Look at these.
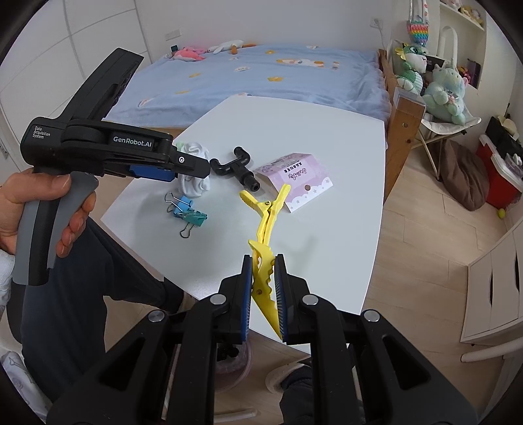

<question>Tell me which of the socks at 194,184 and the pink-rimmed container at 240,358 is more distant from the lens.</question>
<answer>The pink-rimmed container</answer>
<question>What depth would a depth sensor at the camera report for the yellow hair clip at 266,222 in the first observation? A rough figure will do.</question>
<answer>136 millimeters</answer>
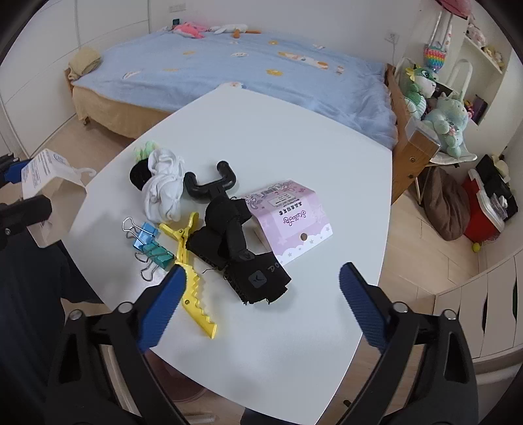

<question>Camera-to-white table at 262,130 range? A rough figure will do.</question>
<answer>261 millimeters</answer>
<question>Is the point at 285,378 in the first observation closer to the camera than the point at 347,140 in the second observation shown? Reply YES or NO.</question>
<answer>NO</answer>
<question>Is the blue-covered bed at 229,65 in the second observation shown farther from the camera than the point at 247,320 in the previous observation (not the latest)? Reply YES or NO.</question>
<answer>YES</answer>
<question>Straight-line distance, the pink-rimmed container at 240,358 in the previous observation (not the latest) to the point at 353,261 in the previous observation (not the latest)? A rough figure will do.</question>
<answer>493 millimeters</answer>
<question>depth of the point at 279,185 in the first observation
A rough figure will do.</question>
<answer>208 millimeters</answer>
